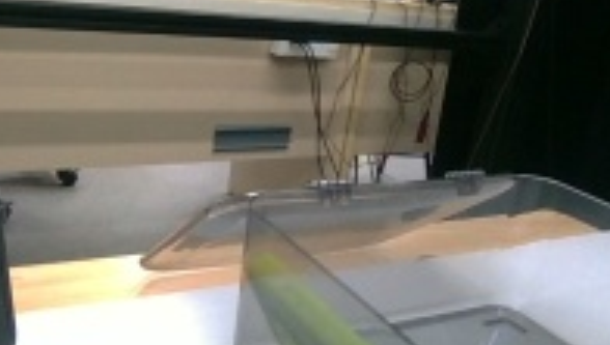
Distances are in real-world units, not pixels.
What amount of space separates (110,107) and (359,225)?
1.175m

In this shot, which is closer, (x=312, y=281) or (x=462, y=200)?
(x=312, y=281)

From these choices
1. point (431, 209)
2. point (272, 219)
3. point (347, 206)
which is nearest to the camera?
point (272, 219)

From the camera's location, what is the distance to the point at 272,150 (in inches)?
67.49

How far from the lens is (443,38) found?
4.723 feet

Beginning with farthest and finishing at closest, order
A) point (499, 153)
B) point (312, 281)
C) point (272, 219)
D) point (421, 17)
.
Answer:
point (421, 17) → point (499, 153) → point (272, 219) → point (312, 281)

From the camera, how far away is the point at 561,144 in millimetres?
1658

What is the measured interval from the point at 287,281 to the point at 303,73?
54.62 inches

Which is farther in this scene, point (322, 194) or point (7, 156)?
point (7, 156)

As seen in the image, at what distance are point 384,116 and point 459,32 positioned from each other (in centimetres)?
42.6

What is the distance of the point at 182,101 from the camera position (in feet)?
5.047

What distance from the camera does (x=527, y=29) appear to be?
149.1 centimetres

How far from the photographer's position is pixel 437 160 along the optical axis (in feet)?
5.462

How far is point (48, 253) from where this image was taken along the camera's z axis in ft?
5.691

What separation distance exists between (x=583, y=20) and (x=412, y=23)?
402mm

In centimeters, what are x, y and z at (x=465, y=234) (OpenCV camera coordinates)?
(10.5, 4.1, 45.2)

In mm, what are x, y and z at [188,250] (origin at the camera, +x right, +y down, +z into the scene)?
(-74, 49, 421)

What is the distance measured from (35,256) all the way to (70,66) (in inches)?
23.22

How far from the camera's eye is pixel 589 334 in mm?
435

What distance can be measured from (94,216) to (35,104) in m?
0.679

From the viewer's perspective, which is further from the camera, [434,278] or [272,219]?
[434,278]

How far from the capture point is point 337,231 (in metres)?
0.389

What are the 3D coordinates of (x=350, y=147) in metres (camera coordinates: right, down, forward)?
(0.117, -0.067, 1.823)
